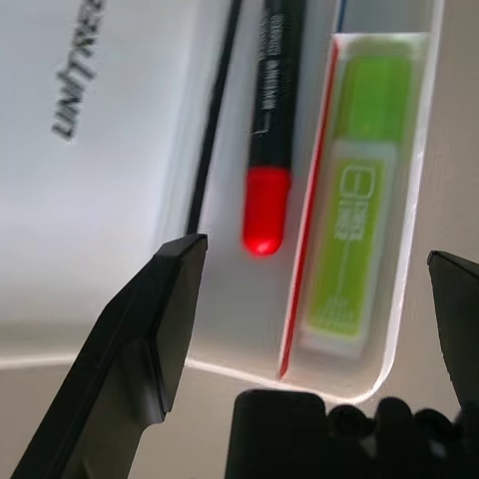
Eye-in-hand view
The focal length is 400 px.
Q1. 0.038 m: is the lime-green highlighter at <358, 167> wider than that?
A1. No

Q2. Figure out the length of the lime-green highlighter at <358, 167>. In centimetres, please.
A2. Looks like 11.4 cm.

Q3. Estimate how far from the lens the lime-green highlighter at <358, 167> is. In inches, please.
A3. The depth is 5.8 in.

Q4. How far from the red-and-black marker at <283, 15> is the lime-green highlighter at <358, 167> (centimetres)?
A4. Close to 7.5 cm.

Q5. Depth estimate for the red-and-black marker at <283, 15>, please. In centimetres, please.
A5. Roughly 16.6 cm.

